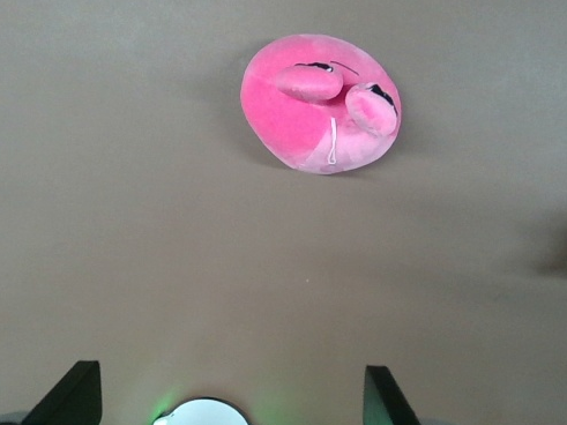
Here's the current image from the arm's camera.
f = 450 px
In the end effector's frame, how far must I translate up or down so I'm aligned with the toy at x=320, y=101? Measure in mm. For the arm to point straight at the toy at x=320, y=101, its up/down shift in gripper coordinates is 156 mm up.
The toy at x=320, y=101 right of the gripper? Yep.
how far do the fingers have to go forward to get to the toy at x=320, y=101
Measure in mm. The forward offset of the toy at x=320, y=101 from the gripper's fingertips along the approach axis is 276 mm.
